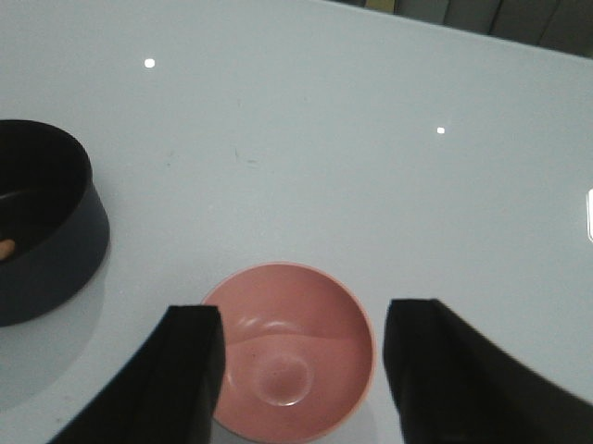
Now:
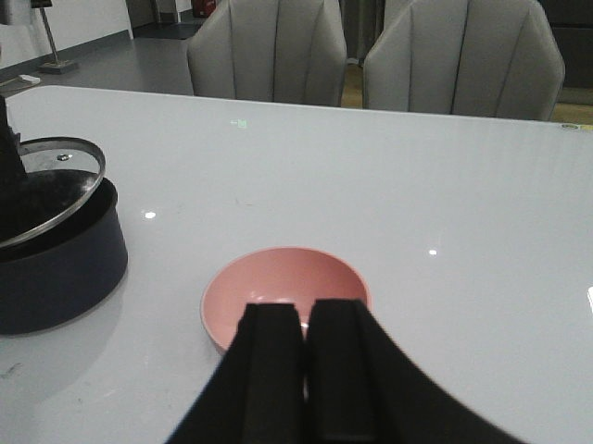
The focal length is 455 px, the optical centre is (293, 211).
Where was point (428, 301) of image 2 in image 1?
hidden
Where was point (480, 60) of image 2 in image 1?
out of view
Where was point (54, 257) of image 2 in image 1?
[18, 267]
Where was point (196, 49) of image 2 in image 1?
out of view
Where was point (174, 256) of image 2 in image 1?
[162, 230]
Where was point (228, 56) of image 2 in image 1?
out of view
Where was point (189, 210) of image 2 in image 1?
[180, 162]
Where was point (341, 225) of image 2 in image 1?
[351, 199]
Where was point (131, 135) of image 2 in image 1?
[113, 34]
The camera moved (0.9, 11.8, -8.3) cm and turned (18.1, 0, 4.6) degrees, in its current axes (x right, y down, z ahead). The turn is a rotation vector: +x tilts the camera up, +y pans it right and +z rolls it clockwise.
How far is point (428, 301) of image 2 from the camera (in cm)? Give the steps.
In image 1: hidden, so can't triangulate
Estimated depth ≈ 44.0 cm
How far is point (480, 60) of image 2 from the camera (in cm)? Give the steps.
In image 1: out of view, so can't triangulate
Estimated depth ≈ 118.1 cm
